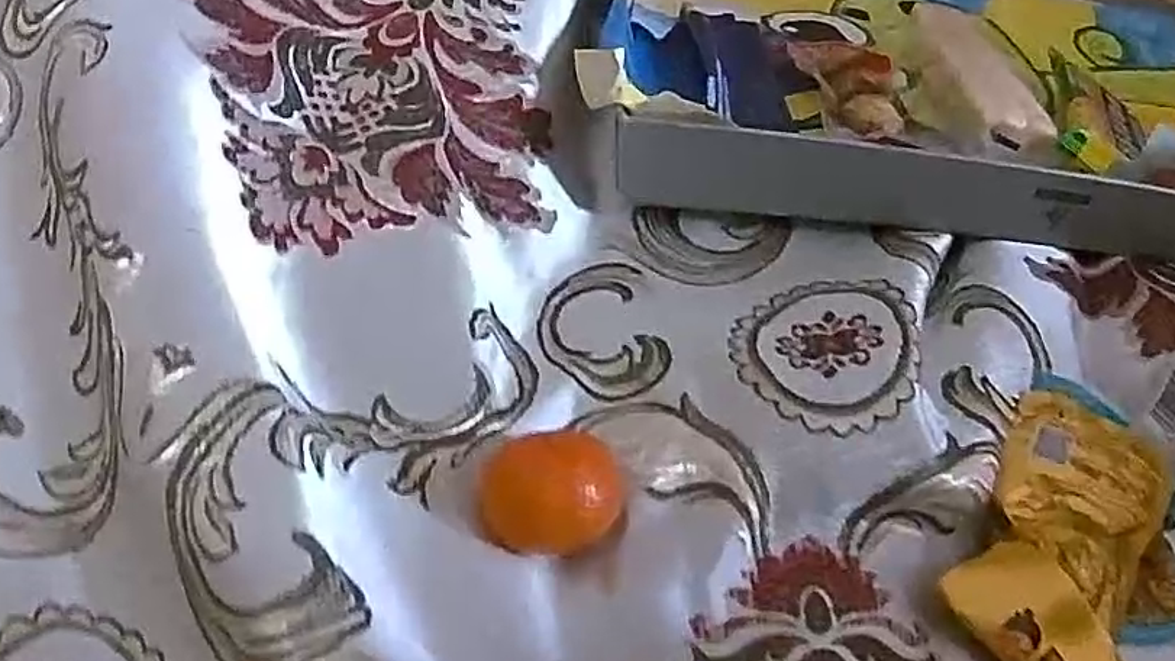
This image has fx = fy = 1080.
Coming at the crumpled yellow snack packet at (x=1067, y=551) from the side opposite the small orange mandarin at (x=552, y=492): is that the left or right in the camera image?
1. left
2. right
-> 2
To crop away whatever lies beyond the small orange mandarin at (x=552, y=492), on the side opposite the crumpled yellow snack packet at (x=1067, y=551), which edge of the image would you trim, right or left?
1. right
2. left
-> 2
